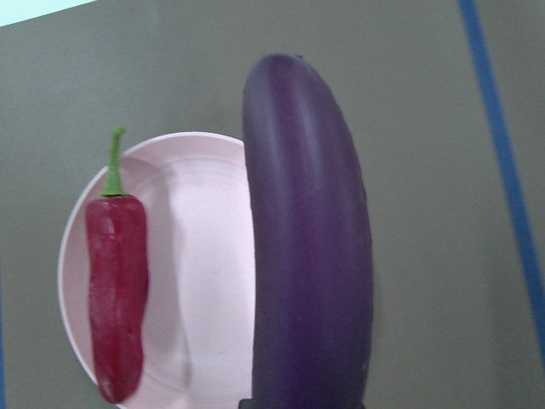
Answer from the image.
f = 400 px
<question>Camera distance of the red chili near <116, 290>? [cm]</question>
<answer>26.4 cm</answer>
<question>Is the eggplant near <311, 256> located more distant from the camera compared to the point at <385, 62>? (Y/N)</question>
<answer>N</answer>
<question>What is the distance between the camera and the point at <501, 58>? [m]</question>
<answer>0.260 m</answer>
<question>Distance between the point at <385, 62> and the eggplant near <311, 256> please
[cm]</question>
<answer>22.5 cm</answer>
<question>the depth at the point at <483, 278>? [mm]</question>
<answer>251 mm</answer>
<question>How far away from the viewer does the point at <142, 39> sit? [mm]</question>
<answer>322 mm</answer>
